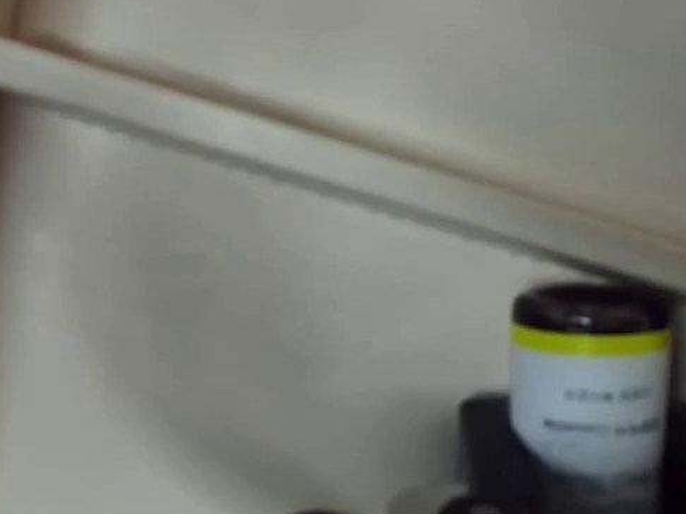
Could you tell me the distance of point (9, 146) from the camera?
17.1cm

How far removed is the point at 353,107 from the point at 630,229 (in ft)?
0.159

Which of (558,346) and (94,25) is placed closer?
(558,346)

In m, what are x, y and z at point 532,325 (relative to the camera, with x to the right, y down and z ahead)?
(0.028, 0.010, 0.151)

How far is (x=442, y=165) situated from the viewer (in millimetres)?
168

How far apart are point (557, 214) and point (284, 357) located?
52 mm

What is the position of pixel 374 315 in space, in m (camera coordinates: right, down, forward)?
(0.005, 0.010, 0.171)

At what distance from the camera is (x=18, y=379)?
0.178m

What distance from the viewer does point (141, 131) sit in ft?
0.521

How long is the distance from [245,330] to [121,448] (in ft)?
0.101

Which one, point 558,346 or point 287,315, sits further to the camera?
point 287,315

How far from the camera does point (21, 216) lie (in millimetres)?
174

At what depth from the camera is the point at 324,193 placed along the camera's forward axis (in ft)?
0.542

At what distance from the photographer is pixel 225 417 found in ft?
0.577

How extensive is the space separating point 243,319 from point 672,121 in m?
0.076

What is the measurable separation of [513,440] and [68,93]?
0.082 metres

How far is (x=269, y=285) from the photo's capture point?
17.2cm

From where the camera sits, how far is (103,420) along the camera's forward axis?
0.585 ft

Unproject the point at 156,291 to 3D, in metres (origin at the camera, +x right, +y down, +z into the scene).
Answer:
(-0.031, 0.006, 0.174)

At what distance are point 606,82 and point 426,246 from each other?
3.8 cm
